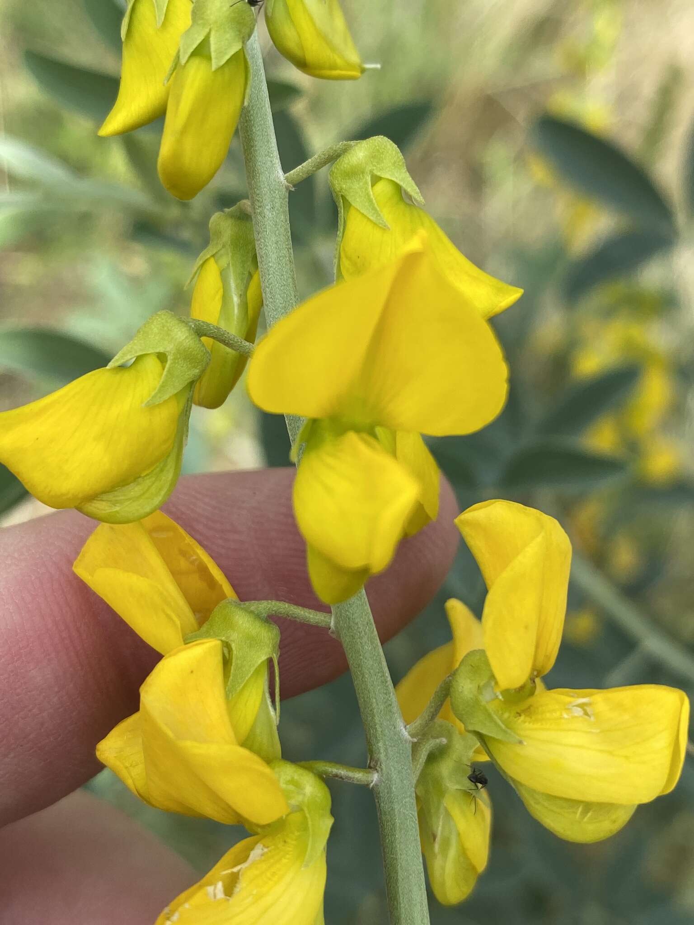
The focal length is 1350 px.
<question>2 inches wide hole, the yellow pea-like flower near (368, 391) pass or not
[A] Yes
[B] No</question>
<answer>[A]</answer>
<question>distance camera the hairy green stem near (269, 203)
[A] 7.7 inches
[B] 2.5 inches
[C] 4.4 inches</question>
<answer>[C]</answer>
<question>The yellow pea-like flower near (368, 391) — real length?
[A] 1.1 inches
[B] 2.1 inches</question>
<answer>[A]</answer>
<question>How far should the jaws open to grab the hairy green stem near (269, 203)?</question>
<answer>0.1 inches</answer>
